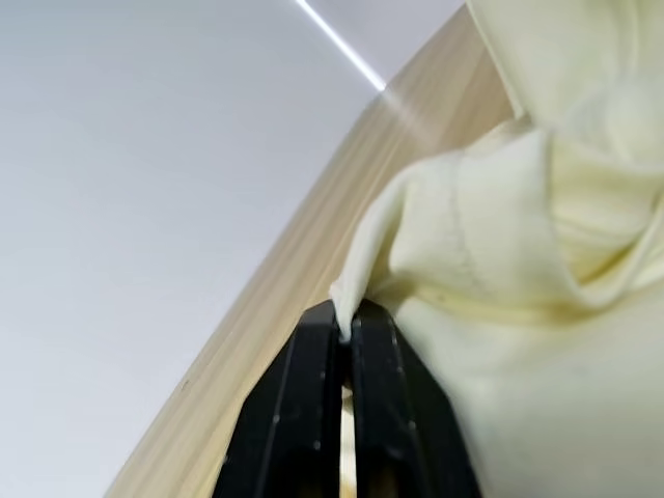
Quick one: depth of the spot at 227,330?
Roughly 53.3 centimetres.

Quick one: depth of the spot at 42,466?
Roughly 44.7 centimetres.

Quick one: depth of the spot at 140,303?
Roughly 53.3 centimetres.

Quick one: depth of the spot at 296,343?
Roughly 7.0 centimetres.

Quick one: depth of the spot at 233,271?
Roughly 61.4 centimetres.

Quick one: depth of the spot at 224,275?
Roughly 60.5 centimetres.

